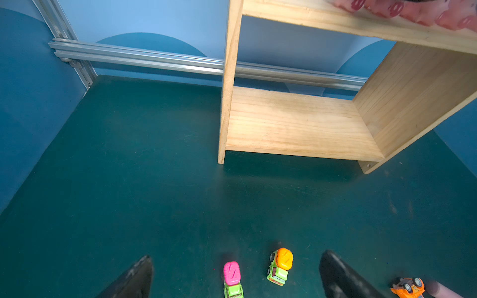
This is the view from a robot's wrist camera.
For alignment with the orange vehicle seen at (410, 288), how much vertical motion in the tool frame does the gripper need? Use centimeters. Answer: Down by 22 cm
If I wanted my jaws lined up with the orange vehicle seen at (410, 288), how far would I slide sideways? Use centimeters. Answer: Right by 31 cm
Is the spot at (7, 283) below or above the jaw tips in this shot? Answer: Below
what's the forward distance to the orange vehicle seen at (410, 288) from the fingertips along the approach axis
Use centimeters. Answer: Approximately 10 cm
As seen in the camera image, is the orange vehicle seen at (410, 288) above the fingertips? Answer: No
